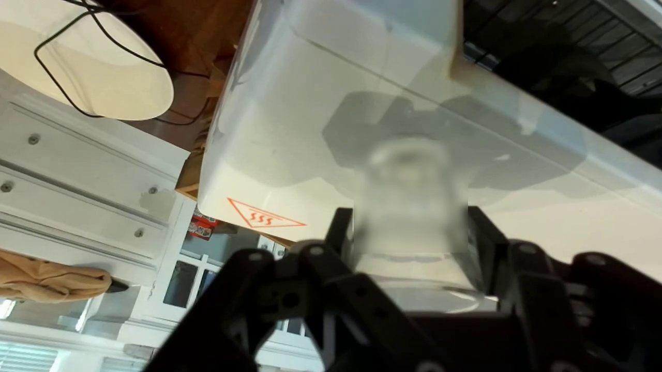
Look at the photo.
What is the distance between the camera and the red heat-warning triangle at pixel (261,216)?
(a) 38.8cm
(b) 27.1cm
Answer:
b
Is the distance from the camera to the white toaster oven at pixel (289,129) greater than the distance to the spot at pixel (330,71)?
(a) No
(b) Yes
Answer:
b
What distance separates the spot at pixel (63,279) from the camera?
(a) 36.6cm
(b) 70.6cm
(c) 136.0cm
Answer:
c
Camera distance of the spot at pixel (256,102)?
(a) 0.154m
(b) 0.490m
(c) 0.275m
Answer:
a
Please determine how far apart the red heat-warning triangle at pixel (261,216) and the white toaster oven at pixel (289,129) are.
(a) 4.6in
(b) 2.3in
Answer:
a
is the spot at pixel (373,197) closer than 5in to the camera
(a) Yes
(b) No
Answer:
b
